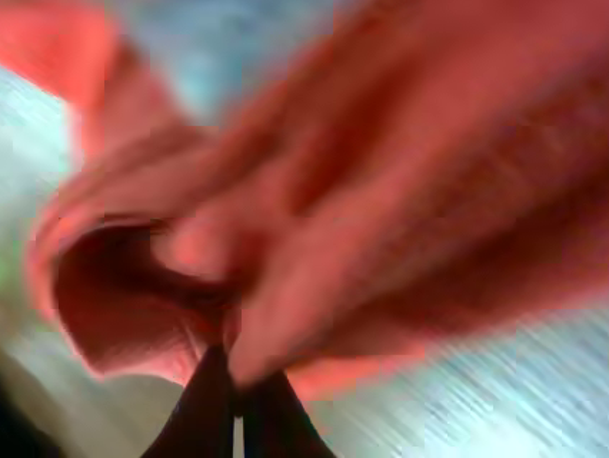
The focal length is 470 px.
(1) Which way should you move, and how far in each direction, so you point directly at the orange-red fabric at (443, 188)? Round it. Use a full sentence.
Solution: Relative to where the gripper currently aims, the orange-red fabric lies 4 centimeters to the right and 3 centimeters up.
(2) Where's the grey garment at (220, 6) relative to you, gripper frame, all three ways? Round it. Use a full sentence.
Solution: The TCP reaches the grey garment after a tool-frame translation of 0 centimeters to the left, 7 centimeters up and 5 centimeters forward.
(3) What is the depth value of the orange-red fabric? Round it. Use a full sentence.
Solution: The estimated depth of the orange-red fabric from the camera is 10 centimeters.
